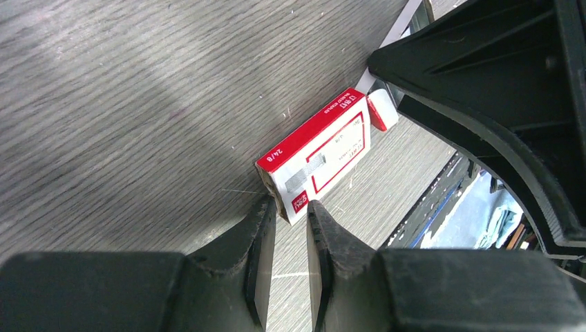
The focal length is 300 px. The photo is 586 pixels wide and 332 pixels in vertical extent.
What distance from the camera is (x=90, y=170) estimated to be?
0.294 feet

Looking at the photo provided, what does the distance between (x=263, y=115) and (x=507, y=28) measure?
10.6 cm

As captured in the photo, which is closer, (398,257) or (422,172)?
(398,257)

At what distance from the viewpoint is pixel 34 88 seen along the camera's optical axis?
0.07 meters

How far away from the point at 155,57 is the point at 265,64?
0.04 metres

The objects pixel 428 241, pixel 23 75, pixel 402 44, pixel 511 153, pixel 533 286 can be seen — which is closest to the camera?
pixel 533 286

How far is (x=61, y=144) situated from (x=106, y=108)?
0.01 metres

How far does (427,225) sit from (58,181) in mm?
376

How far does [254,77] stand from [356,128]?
0.215ft

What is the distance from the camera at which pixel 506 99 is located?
0.370ft

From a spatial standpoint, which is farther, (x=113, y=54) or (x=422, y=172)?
(x=422, y=172)

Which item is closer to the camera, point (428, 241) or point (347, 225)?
point (347, 225)

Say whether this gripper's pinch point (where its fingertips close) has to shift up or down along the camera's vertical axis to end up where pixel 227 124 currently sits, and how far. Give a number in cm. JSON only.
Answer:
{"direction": "up", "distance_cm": 3.5}

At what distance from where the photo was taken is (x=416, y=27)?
6.88 inches

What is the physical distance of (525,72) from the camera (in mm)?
112

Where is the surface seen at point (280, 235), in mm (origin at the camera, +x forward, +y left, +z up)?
(169, 7, -38)

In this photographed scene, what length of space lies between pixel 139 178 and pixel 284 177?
5.9 centimetres

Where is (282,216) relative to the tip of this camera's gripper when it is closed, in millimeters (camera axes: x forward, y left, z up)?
(4, 3, -7)

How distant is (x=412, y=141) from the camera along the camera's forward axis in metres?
0.25

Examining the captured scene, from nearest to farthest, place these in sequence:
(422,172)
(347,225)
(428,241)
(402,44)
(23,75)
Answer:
(23,75)
(402,44)
(347,225)
(422,172)
(428,241)

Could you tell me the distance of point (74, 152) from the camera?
8.5 cm

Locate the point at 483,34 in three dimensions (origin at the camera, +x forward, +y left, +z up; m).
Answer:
(0.126, -0.081, 0.057)

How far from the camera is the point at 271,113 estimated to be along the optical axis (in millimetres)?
130

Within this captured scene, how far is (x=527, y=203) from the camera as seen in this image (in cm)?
13.7

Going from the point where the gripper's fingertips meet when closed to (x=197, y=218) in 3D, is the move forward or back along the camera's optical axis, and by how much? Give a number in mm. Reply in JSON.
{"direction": "back", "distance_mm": 25}

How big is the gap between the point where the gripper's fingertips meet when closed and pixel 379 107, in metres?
0.08

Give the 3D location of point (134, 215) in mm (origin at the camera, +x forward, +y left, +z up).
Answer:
(105, 56, -17)
